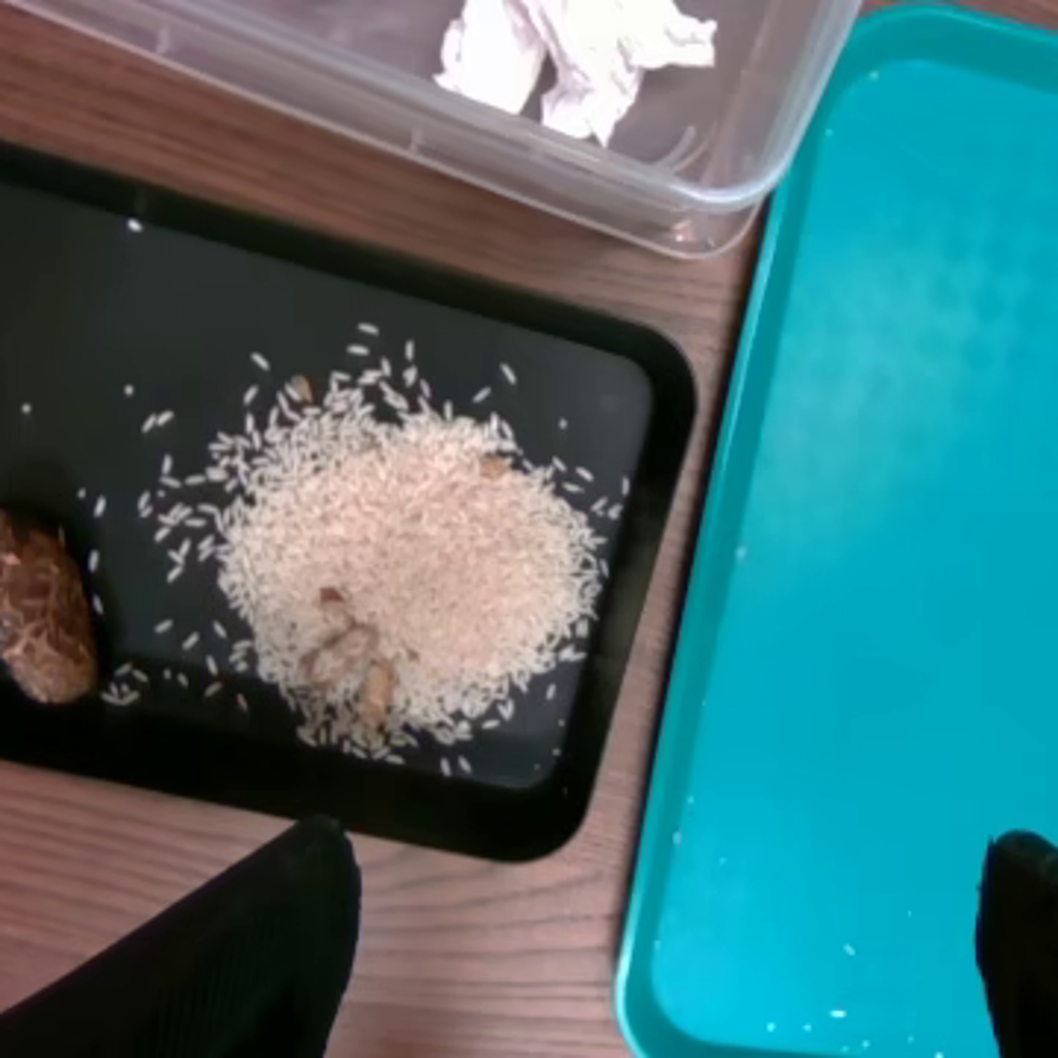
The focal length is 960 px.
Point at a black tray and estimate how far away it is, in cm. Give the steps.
Position in the image: (7, 280)
Edges: (144, 787), (258, 222)
Span in the image = √((258 - 144)² + (787 - 222)²) = 576 px
Physical span ≈ 19.8 cm
Depth = focal length · physical span / span in the image = 960 · 19.8 / 576 = 33.0 cm
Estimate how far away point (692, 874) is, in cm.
37.4
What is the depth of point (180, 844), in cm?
34.9
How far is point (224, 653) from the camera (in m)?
0.34
